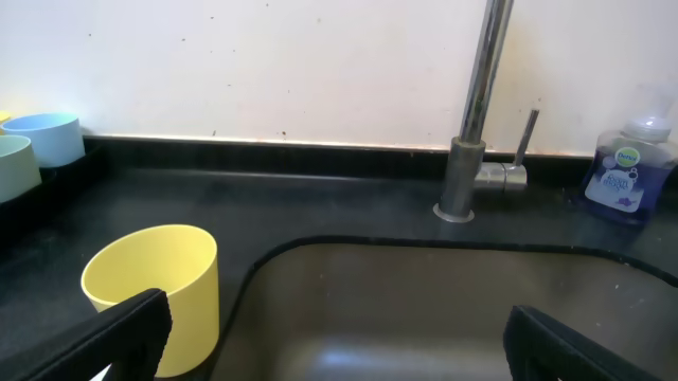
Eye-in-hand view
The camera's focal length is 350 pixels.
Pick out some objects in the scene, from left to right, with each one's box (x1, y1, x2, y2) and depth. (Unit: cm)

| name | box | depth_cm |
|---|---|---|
| black tray | [0, 146, 108, 250] | 40.7 |
| light blue cup | [1, 113, 85, 167] | 41.7 |
| yellow cup | [82, 225, 219, 377] | 26.0 |
| sink basin | [212, 244, 678, 381] | 33.4 |
| metal faucet | [433, 0, 539, 222] | 37.7 |
| soap dispenser bottle | [579, 91, 678, 224] | 40.2 |

